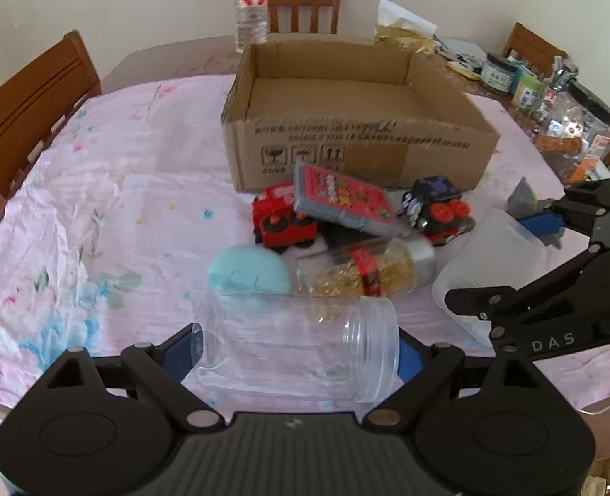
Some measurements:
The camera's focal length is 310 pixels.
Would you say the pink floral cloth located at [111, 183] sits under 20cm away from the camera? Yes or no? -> no
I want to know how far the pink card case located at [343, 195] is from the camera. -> 23.8cm
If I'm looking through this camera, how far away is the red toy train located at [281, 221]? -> 22.8cm
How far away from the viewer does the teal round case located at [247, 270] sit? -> 20.6cm
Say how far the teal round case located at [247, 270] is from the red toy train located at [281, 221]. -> 4.6cm
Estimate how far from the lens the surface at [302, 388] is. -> 12.5cm
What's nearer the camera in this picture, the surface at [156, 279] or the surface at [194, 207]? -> the surface at [156, 279]
